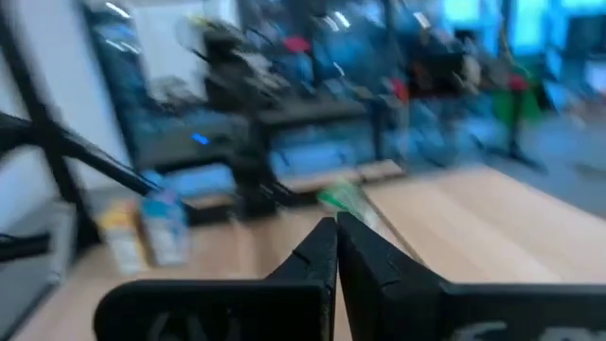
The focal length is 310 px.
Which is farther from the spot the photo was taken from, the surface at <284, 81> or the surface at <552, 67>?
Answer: The surface at <552, 67>.
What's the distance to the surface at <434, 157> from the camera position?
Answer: 3.22m.
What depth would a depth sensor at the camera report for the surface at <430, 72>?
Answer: 2.34m.
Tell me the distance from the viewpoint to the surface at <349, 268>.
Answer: 0.08m.
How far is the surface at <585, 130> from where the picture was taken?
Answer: 3.49m.
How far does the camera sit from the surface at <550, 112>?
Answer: 3.80m.
